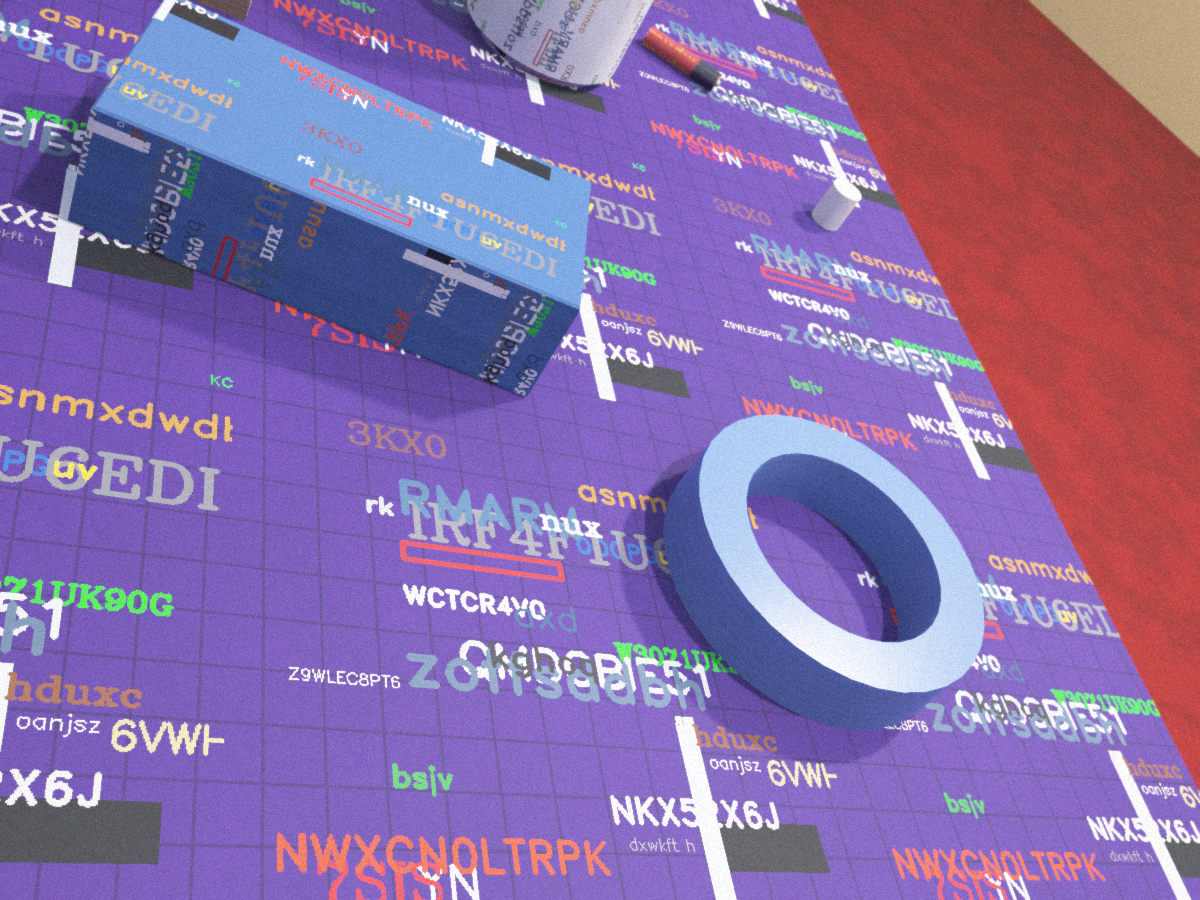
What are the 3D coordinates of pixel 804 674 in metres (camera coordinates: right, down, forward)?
(0.061, 0.067, 0.361)

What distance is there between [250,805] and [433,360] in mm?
168

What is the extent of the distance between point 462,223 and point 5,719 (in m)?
0.196

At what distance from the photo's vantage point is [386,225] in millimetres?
364

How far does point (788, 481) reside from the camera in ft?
1.417

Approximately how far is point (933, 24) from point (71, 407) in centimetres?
314.4

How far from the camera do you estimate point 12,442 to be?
1.015 ft

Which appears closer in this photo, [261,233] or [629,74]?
[261,233]

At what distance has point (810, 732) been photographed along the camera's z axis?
1.215 ft

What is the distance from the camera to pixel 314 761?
0.290 metres

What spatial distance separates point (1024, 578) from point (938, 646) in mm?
108

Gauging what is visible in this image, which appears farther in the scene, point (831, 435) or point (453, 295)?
point (831, 435)

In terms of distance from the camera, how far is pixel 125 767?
0.883ft

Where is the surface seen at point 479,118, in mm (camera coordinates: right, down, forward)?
(-51, -141, 512)

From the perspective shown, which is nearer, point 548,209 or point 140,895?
point 140,895

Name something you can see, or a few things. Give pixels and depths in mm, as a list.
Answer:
- box (334, 197): 362 mm
- battery (682, 59): 624 mm

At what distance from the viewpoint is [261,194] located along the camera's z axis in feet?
1.171

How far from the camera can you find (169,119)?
0.350 metres
